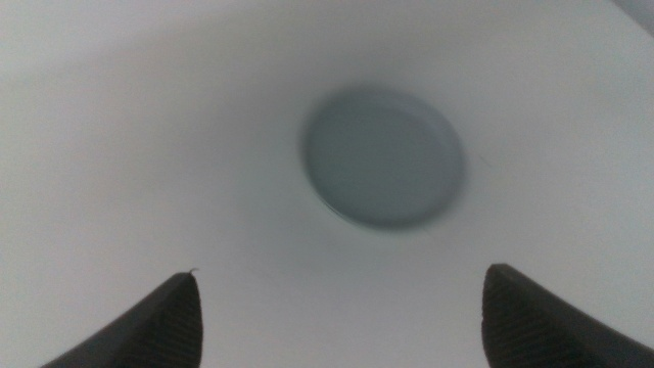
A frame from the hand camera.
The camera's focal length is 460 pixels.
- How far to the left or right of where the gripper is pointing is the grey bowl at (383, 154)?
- Right 6.2 cm.
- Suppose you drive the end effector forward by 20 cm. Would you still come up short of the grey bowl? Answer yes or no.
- Yes.
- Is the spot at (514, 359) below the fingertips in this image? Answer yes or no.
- Yes.
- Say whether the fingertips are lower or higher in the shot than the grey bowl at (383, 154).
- Lower.
